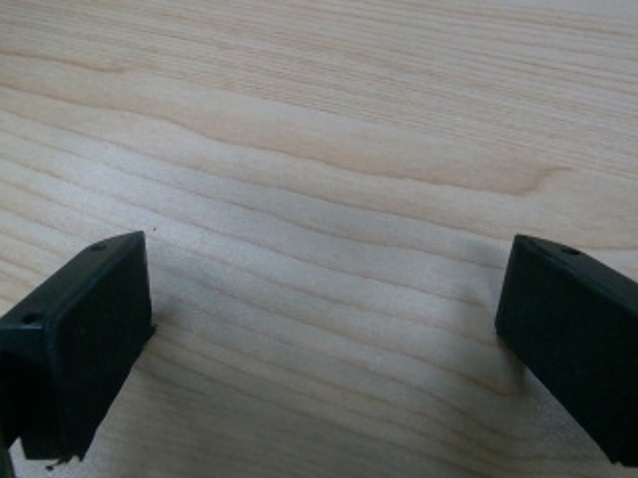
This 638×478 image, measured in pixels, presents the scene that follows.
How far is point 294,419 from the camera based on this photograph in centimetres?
9.0

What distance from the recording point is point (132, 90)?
0.130 meters

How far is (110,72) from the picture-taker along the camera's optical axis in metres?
0.134

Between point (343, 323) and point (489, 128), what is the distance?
0.075m

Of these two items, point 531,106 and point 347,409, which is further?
point 531,106

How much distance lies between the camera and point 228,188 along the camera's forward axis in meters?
0.116

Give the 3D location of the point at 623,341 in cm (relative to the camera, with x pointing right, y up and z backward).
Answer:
(4.3, -1.5, -6.6)

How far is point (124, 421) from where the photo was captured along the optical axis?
0.286ft

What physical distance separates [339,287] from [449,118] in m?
0.065

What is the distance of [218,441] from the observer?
0.286ft

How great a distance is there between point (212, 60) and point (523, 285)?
11.2 cm

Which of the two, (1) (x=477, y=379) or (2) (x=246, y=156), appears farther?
(2) (x=246, y=156)

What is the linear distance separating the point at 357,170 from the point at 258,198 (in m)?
0.029

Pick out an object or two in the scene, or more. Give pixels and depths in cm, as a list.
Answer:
- light wooden table [308,128]: 12.7 cm

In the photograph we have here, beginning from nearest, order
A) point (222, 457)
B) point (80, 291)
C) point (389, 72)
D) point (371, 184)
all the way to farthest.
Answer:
1. point (80, 291)
2. point (222, 457)
3. point (371, 184)
4. point (389, 72)

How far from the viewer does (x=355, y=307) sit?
103 mm

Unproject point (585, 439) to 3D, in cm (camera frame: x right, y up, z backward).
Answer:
(5.4, -4.1, -9.3)

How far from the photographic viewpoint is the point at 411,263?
109mm
